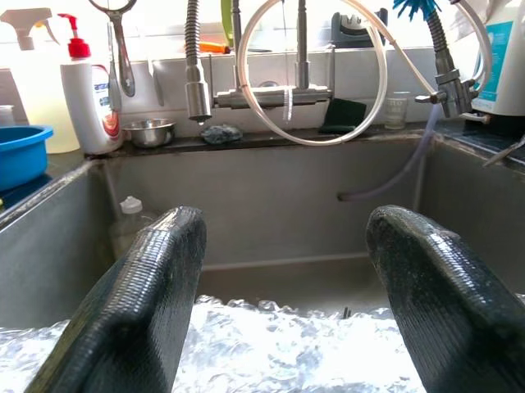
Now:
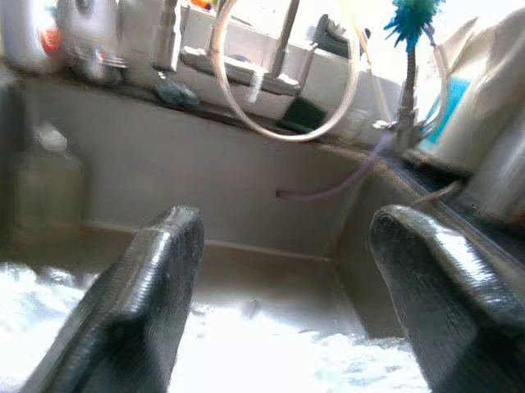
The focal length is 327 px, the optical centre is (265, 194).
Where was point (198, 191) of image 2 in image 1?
[264, 216]
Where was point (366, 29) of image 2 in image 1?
[381, 10]
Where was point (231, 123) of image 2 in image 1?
[275, 144]
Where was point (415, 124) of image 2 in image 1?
[459, 86]
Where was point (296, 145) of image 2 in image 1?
[343, 145]
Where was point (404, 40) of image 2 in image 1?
[419, 10]
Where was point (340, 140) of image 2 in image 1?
[387, 127]
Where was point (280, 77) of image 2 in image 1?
[309, 87]
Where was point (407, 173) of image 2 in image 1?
[469, 139]
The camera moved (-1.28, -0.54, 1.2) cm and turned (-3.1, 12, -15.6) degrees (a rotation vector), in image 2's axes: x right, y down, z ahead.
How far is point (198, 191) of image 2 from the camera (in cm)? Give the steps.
Match in image 1: (264, 216)
Lens distortion: small
Corrected for the turn = (264, 216) rotated by (3.1, -12, 15.6) degrees = (192, 188)
Parallax in x = 192 - 198 = -6 px, too small to triangulate
Depth: about 54.3 cm
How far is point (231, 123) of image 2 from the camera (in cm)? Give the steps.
Match in image 1: (275, 144)
Lens distortion: small
Corrected for the turn = (275, 144) rotated by (3.1, -12, 15.6) degrees = (222, 120)
Parallax in x = 222 - 231 = -9 px, too small to triangulate
Depth: about 49.5 cm
